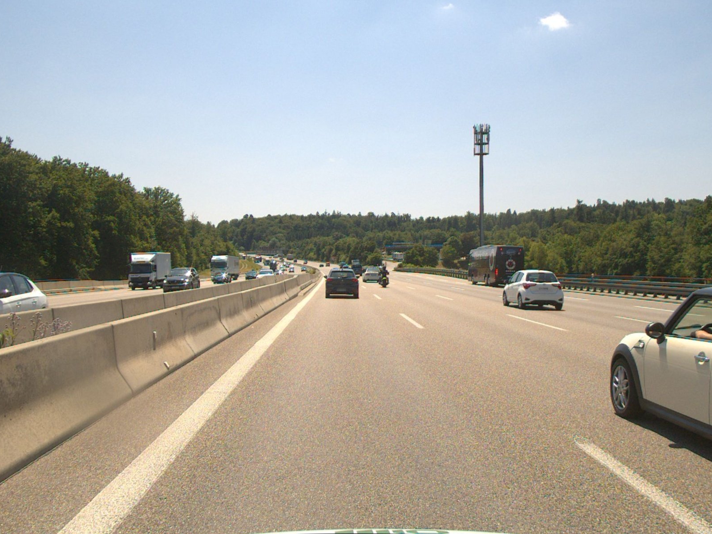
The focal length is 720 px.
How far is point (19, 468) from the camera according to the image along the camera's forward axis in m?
5.18

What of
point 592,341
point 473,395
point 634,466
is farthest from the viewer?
point 592,341

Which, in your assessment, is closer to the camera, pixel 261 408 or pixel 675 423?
pixel 675 423

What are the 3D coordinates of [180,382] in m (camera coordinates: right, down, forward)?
(-2.27, 1.42, 9.27)

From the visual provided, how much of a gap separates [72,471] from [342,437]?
2.30 metres

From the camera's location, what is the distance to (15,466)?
5.02 metres

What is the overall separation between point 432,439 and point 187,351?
586 centimetres

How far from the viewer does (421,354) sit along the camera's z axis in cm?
1263

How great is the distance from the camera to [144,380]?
341 inches

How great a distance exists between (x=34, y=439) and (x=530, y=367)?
7655mm

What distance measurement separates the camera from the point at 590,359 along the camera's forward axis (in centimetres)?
1226

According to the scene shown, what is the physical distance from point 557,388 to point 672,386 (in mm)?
2793

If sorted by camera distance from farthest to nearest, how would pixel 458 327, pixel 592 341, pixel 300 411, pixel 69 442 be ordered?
pixel 458 327 > pixel 592 341 > pixel 300 411 > pixel 69 442

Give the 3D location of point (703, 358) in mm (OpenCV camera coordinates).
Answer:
(2946, 743, 6114)

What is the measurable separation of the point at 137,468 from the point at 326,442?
1644 mm

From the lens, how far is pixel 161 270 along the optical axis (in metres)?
71.4

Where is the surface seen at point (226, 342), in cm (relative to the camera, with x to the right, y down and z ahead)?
(-255, 142, 1413)

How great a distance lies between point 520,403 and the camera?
8.21m

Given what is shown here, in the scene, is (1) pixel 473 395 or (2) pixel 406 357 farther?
(2) pixel 406 357

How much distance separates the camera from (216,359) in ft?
38.3

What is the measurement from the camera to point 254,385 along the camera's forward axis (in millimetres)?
9188

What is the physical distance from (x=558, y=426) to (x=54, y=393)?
15.3 feet

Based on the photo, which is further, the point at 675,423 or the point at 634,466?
the point at 675,423
